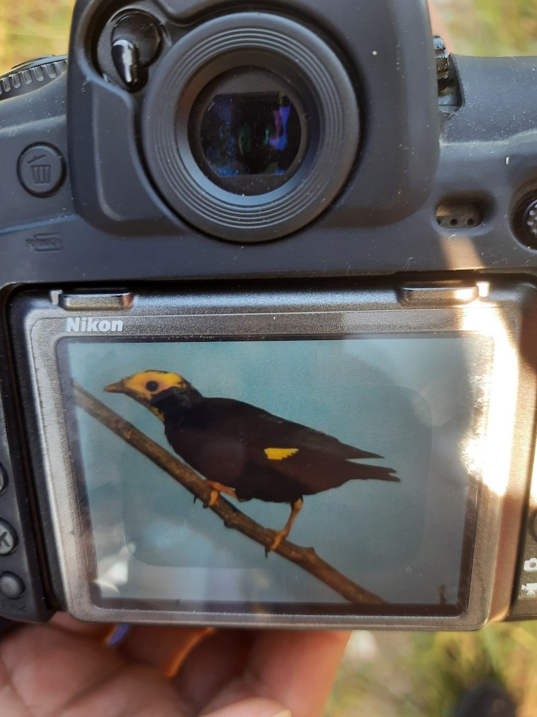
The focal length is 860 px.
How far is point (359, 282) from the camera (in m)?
0.133
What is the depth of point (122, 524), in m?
0.146
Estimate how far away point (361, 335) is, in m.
0.134
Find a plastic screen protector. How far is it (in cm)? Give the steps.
Pixel: (336, 505)
Opposite edges: (75, 476), (472, 465)
Apparent size = sqrt((472 - 75)^2 + (476 - 465)^2) = 397 px
True size ≈ 6.5 cm
Distance from the camera = focal length * true size / apparent size = 860 * 6.5 / 397 = 14.1 cm
